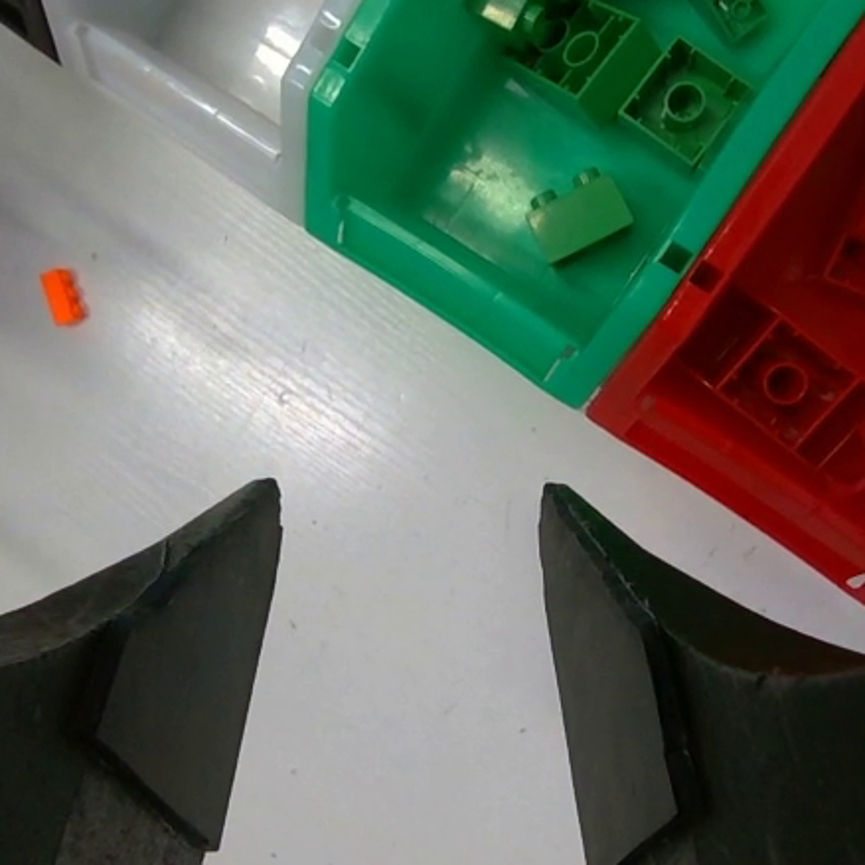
Going to the orange lego at pixel (60, 287) and then back again, does the gripper move rightward first, in the camera's view?
Answer:
No.
With image x growing to the right, if the target is the green brick at pixel (569, 224) and the gripper is at the orange lego at pixel (60, 287), is the error (target x minus gripper x) negative or positive?
Answer:
Positive.
